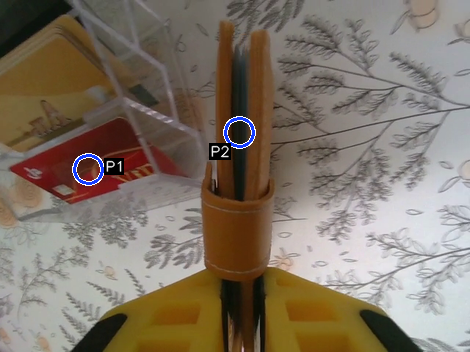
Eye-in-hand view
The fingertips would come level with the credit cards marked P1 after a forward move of 62 mm.
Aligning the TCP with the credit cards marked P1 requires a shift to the left.
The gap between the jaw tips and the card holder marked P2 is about 50 mm.
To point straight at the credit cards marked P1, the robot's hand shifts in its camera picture up.
